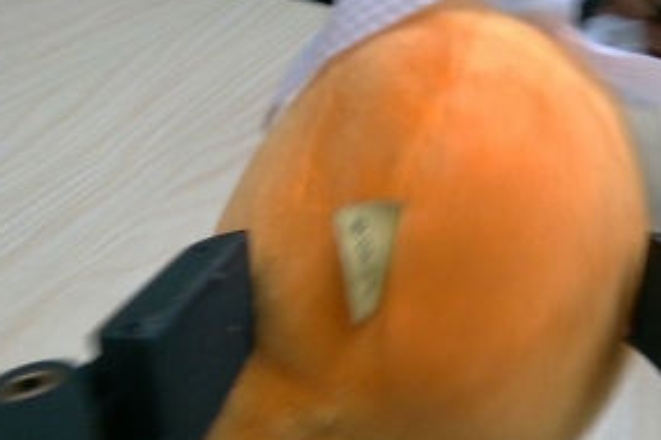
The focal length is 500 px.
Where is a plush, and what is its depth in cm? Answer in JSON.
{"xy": [422, 401], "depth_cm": 8.2}
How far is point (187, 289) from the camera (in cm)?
7.1
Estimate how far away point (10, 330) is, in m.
0.177
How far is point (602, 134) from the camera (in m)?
0.096
